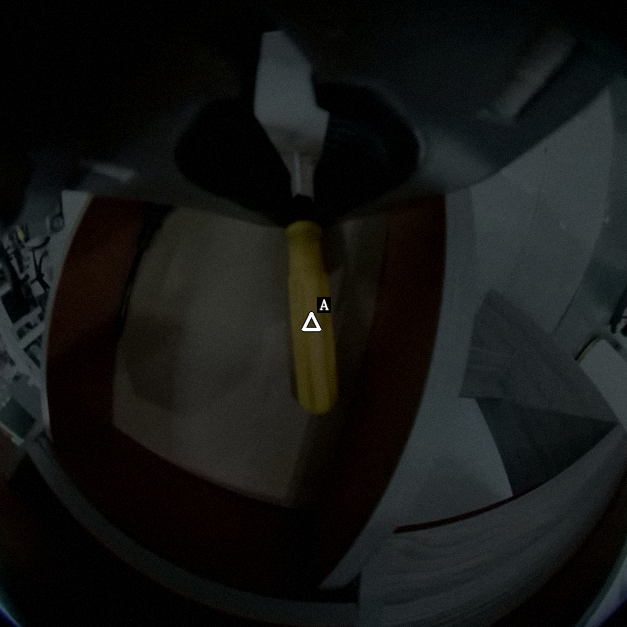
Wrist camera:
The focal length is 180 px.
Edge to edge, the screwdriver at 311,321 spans 2.2 centimetres.
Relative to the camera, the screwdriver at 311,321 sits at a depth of 9.9 centimetres.
